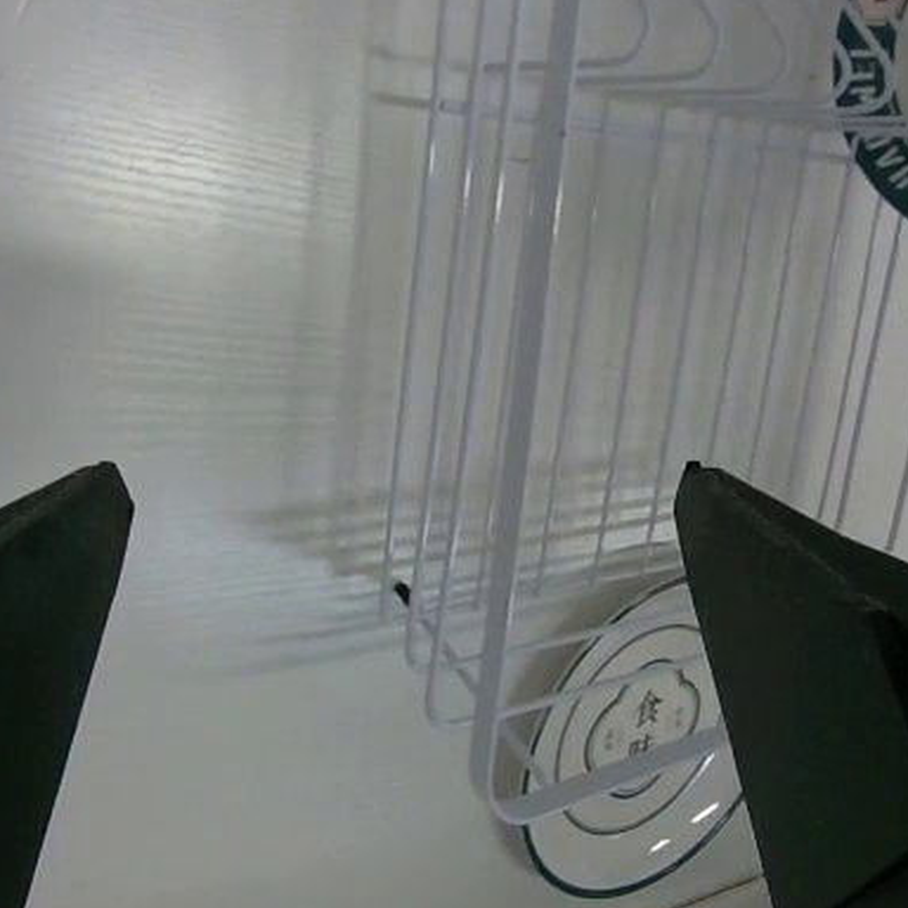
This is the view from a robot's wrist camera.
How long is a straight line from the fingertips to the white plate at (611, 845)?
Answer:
It's 41.8 cm.
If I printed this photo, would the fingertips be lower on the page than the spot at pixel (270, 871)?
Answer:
No.
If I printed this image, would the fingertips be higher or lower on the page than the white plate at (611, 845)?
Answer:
The fingertips are higher in the image.
